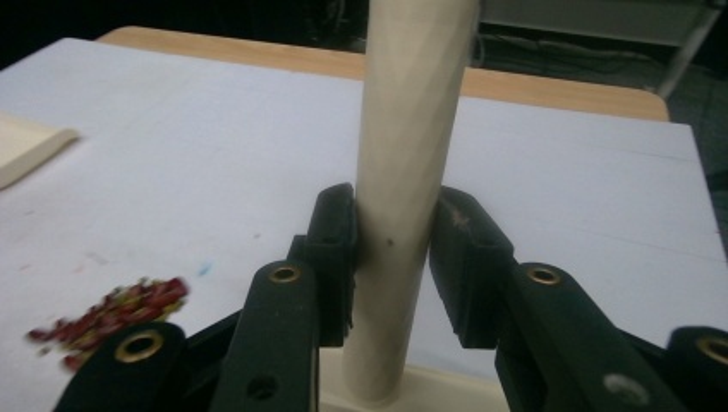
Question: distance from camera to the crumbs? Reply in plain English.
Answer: Depth: 24.0 centimetres.

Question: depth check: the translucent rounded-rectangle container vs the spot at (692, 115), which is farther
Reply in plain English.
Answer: No translucent rounded-rectangle container in view, so I can't say.

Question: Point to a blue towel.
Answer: I don't see the blue towel anywhere in the frame.

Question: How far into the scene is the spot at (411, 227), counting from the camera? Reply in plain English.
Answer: I'd estimate 9.1 centimetres.

